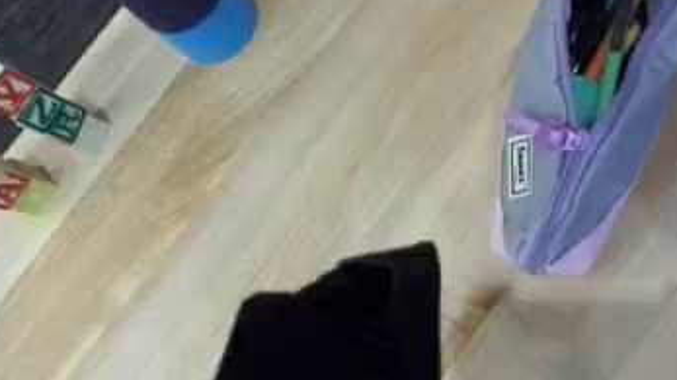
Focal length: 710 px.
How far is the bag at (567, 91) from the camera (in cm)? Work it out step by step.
True size ≈ 9.6 cm
Edges: (515, 71), (659, 127)
Size in the image = √((659 − 515)² + (127 − 71)²) = 155 px
Depth = focal length × true size / size in the image = 710 × 9.6 / 155 = 44.0 cm
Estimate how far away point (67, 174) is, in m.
0.579
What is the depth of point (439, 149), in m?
0.519
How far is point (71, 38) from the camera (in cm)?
162.8
